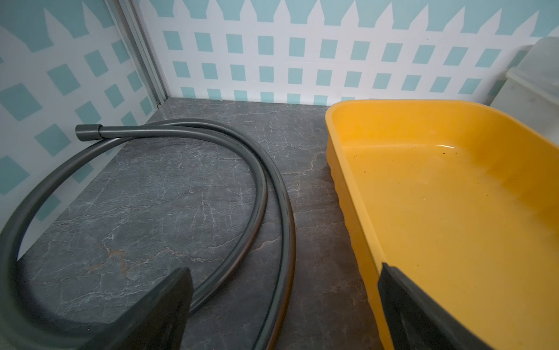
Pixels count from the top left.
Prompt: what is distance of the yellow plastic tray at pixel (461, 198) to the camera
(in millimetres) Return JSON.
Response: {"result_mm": 246}

